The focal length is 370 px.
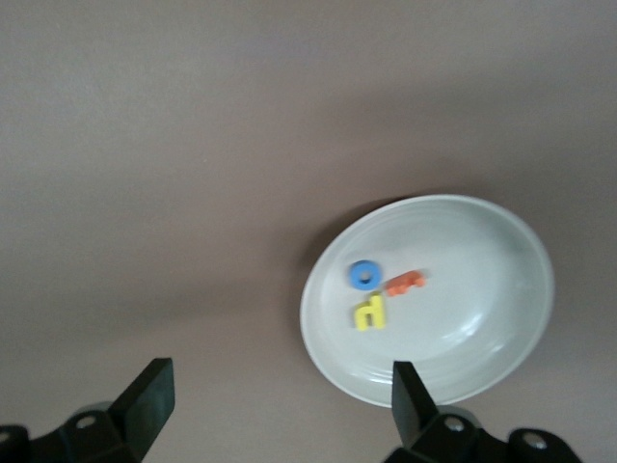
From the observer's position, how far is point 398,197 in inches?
11.24

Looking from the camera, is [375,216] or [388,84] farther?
[375,216]

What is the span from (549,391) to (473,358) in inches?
3.87

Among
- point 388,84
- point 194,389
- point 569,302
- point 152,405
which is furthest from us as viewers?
point 194,389

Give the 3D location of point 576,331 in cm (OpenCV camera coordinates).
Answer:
(23.8, 8.8, 33.2)

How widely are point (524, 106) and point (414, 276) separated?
147 millimetres

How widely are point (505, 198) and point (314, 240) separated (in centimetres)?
15.1

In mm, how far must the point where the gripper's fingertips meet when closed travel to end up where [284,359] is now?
185

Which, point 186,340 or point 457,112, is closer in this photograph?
point 457,112

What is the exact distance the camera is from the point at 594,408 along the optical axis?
0.366 meters

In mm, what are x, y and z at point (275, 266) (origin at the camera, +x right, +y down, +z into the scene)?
(-29, 28, 306)

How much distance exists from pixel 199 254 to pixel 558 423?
1.278ft

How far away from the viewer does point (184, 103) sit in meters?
0.259

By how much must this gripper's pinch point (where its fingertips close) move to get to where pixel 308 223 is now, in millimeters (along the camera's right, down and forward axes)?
(8, -67, 128)

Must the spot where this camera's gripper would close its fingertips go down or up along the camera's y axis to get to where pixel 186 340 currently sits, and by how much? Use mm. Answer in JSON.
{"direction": "down", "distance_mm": 36}

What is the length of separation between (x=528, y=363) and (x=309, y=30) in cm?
34.1

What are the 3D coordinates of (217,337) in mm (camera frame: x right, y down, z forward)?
(-83, 92, 331)

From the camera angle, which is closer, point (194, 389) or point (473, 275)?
point (473, 275)

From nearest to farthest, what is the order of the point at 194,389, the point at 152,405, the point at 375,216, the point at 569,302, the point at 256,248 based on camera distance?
the point at 152,405 → the point at 375,216 → the point at 256,248 → the point at 569,302 → the point at 194,389

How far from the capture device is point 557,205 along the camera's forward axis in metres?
0.289

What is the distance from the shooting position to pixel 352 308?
313 millimetres

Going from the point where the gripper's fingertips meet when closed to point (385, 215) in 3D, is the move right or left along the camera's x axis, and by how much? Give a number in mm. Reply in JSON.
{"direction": "right", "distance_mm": 66}

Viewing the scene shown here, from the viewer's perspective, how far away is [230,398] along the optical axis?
0.357m

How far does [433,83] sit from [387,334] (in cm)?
20.4

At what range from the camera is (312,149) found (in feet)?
0.891

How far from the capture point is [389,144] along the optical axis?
0.271 m

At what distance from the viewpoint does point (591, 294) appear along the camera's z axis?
0.319m
